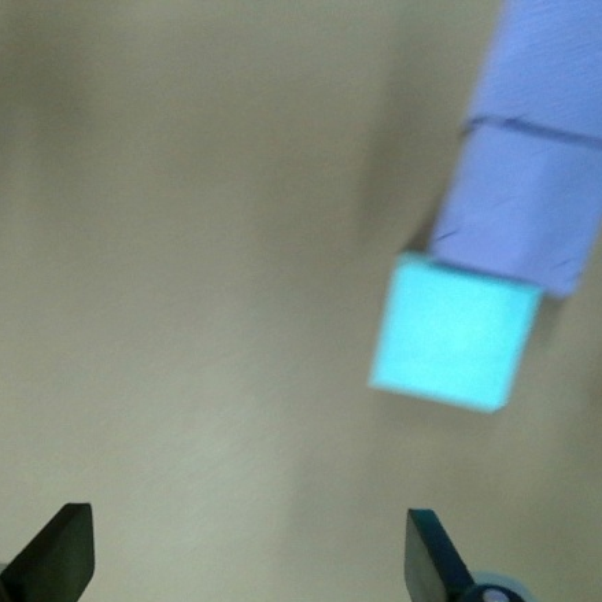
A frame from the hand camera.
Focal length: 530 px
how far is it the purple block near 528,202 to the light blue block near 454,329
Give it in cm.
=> 6.2 cm
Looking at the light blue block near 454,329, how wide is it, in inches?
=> 2.5 in
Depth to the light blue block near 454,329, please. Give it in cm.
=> 24.2 cm
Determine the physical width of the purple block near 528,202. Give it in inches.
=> 2.5 in
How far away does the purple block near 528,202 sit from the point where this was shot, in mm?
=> 224 mm
